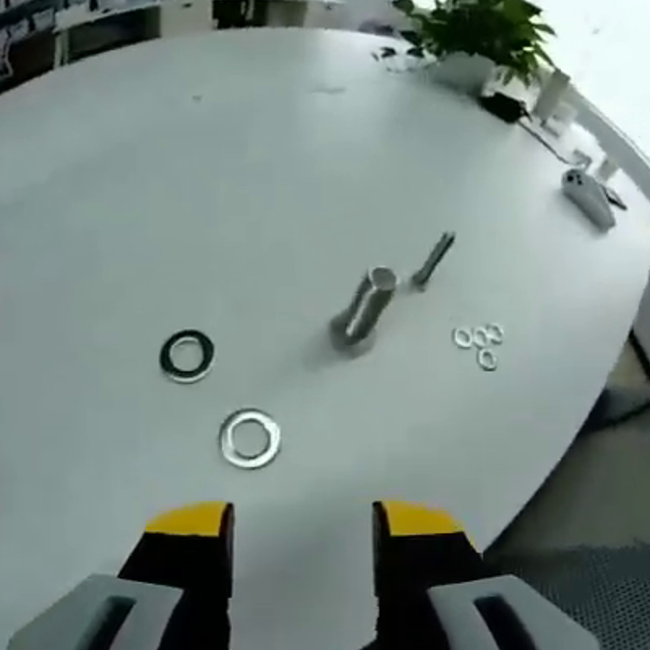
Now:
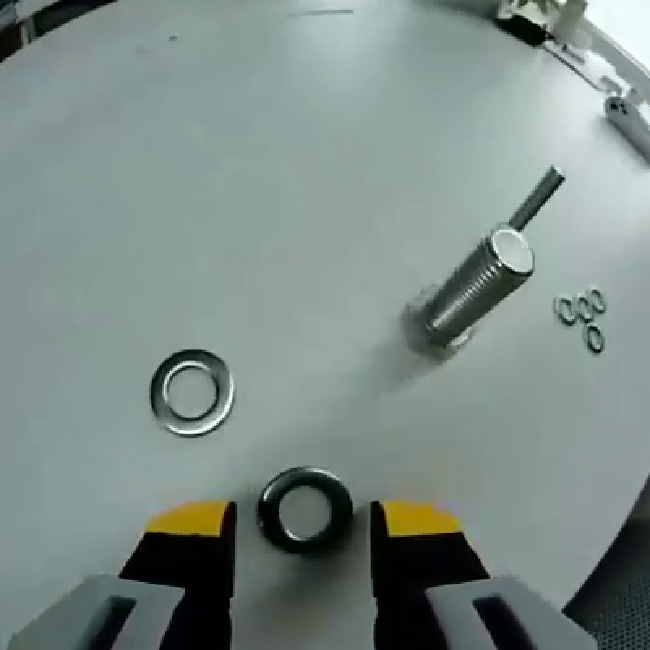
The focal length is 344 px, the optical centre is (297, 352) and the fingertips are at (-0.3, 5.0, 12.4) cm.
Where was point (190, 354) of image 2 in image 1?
[190, 333]
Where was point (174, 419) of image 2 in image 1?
[174, 371]
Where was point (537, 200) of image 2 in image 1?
[439, 255]
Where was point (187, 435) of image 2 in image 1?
[181, 382]
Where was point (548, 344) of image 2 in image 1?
[443, 359]
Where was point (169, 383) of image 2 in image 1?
[174, 349]
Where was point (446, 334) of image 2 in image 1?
[354, 337]
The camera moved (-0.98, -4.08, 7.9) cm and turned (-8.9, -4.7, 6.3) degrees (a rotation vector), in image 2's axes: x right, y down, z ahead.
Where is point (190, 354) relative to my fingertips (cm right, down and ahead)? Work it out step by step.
Match in image 1: (190, 333)
Lens distortion: small
Without the rotation = (190, 333) rotated by (8.9, 4.7, -6.3) degrees = (214, 290)
Parallax in y = 290 - 354 = -64 px
Pixels from centre = 290 - 352 = -62 px
Depth = (focal length * move down - pixels from centre * move ahead) / parallax = (344 * (-4.08) - (-62) * 7.9) / (-64) = (-1403.52 - (-489.8)) / (-64) = -913.72 / (-64) = 14.3 cm
Right of the camera: about -4.6 cm
Down from the camera: about 0.1 cm
Offset = (right, down, depth) - fingertips = (-4.6, 0.1, 14.3) - (-0.3, 5.0, 12.4) = (-4.3, -4.9, 1.9) cm
Would the fingertips close on that exact spot? no
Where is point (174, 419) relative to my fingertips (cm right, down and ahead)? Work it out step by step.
Match in image 1: (174, 371)
Lens distortion: small
Without the rotation = (174, 371) rotated by (8.9, 4.7, -6.3) degrees = (205, 329)
Parallax in y = 329 - 419 = -90 px
Pixels from centre = 329 - 352 = -23 px
Depth = (focal length * move down - pixels from centre * move ahead) / parallax = (344 * (-4.08) - (-23) * 7.9) / (-90) = (-1403.52 - (-181.7)) / (-90) = -1221.82 / (-90) = 13.6 cm
Right of the camera: about -5.2 cm
Down from the camera: about 2.8 cm
Offset = (right, down, depth) - fingertips = (-5.2, 2.8, 13.6) - (-0.3, 5.0, 12.4) = (-4.9, -2.2, 1.2) cm
Would the fingertips close on that exact spot? no
